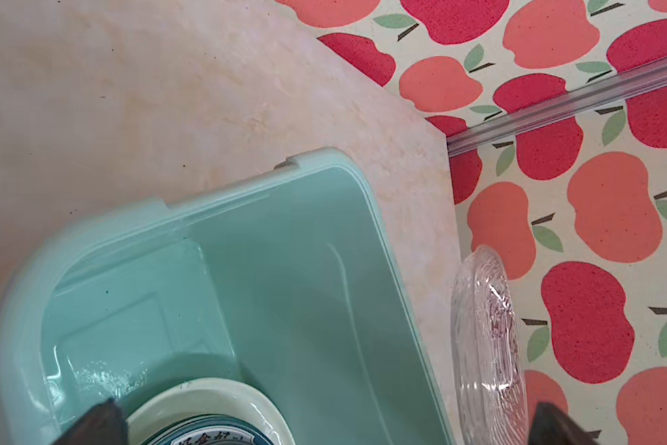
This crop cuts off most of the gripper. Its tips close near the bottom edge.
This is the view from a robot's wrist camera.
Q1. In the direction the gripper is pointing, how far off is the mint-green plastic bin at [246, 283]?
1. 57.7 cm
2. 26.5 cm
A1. 2

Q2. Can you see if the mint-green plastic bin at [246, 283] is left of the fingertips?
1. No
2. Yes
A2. 2

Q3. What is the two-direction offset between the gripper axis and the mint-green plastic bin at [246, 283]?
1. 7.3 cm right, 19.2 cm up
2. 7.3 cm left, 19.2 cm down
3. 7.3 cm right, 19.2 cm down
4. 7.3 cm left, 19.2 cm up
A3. 2

